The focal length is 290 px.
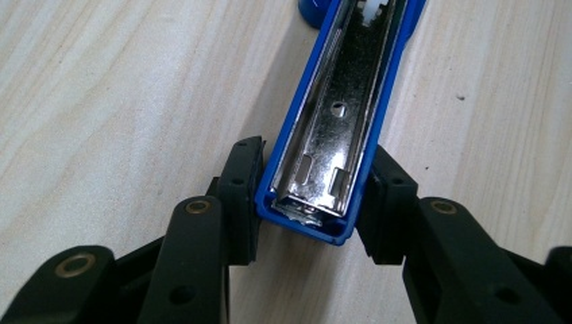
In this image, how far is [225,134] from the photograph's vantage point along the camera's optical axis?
0.373ft

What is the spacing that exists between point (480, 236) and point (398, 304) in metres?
0.062

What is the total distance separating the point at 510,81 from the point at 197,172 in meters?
0.143

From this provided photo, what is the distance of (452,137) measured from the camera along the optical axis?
12.4cm

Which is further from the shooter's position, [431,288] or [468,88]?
[468,88]

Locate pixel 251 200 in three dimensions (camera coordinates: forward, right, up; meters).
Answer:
(0.078, -0.009, -0.010)

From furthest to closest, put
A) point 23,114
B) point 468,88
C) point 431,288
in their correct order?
point 468,88 > point 23,114 > point 431,288

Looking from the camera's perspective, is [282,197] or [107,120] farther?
[107,120]

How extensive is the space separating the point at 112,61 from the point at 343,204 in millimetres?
104

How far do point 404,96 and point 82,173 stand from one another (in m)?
0.130

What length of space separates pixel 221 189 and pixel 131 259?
2.5 cm

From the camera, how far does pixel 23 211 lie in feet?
0.333

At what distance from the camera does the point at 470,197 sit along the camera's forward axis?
121 mm

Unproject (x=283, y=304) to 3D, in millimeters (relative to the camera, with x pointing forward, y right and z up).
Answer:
(106, -1, -52)

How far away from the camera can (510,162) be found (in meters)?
0.126

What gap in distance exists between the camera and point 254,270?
10.7 cm

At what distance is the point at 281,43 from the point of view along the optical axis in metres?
0.122

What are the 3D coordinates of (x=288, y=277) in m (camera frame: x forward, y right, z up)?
(0.108, 0.001, -0.042)

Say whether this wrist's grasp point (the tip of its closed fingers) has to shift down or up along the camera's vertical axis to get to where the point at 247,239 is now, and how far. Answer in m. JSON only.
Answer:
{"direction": "down", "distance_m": 0.018}

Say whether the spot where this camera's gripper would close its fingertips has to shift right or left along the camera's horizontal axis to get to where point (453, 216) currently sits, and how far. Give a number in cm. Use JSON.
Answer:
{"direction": "right", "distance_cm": 3.0}

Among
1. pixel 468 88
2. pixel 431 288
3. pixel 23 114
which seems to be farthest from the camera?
pixel 468 88

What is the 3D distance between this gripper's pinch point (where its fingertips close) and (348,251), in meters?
0.035

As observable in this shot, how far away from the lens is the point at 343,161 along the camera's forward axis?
0.263 feet

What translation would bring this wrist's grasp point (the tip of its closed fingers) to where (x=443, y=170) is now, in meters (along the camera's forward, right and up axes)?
(0.010, 0.055, -0.002)

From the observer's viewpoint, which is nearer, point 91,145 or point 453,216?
point 453,216

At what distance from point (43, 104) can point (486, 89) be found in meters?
0.181

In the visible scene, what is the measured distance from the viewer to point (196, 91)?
0.115 m
